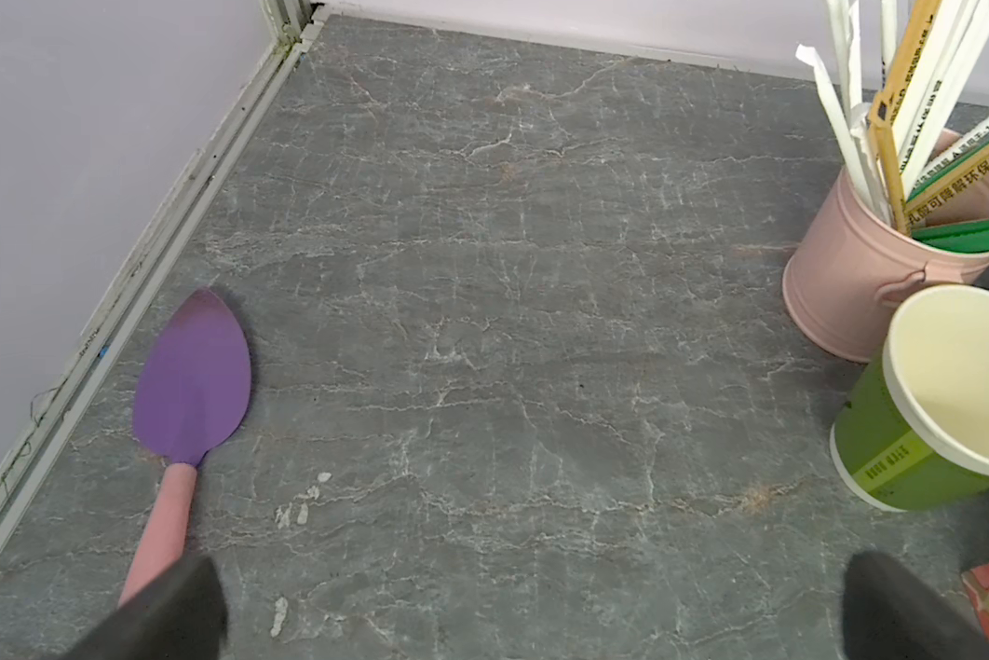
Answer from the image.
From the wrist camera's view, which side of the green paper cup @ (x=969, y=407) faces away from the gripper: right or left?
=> Right.
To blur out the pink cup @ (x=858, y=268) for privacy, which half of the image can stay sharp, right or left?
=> Left.
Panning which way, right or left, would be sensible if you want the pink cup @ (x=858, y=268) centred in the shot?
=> Right.
